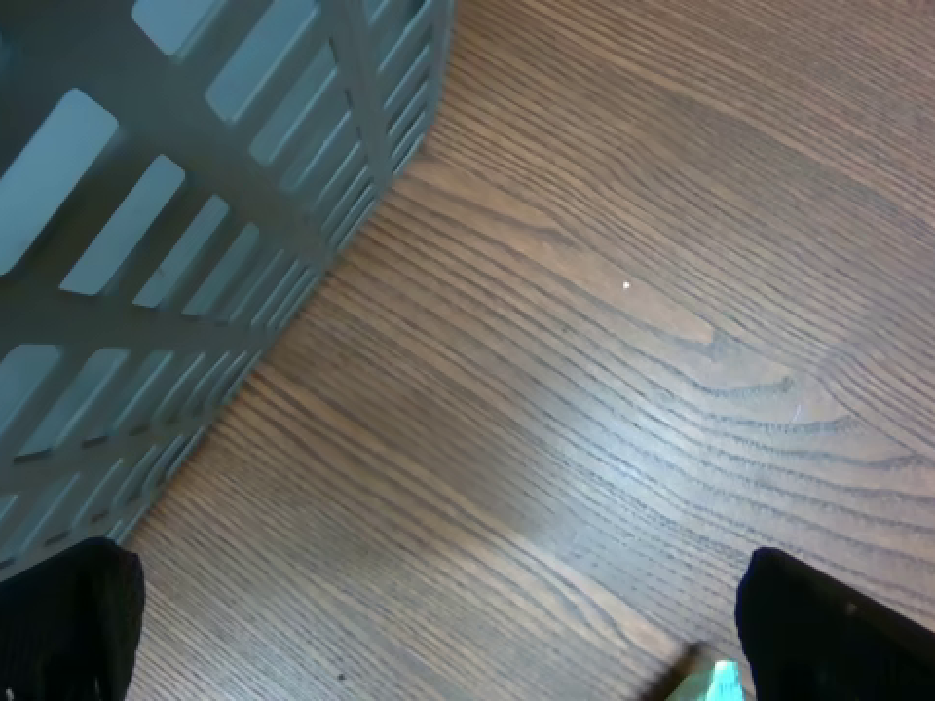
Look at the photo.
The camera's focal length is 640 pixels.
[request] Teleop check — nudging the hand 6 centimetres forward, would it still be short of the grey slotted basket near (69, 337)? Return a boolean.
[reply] False
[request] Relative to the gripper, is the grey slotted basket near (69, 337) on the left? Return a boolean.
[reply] True
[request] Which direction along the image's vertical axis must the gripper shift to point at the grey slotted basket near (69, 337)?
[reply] Up.
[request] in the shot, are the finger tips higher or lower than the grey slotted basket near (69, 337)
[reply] Lower.
